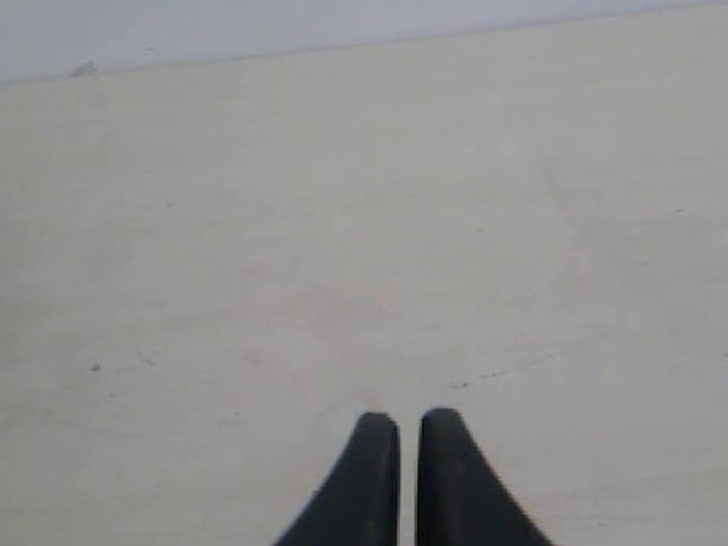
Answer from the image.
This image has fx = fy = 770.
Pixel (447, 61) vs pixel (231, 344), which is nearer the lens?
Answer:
pixel (231, 344)
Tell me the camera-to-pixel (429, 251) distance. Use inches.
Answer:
16.7 in
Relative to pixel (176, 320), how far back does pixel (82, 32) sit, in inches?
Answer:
9.5 in
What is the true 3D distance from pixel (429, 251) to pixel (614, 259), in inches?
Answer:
3.9 in
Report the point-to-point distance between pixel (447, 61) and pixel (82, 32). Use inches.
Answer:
11.7 in
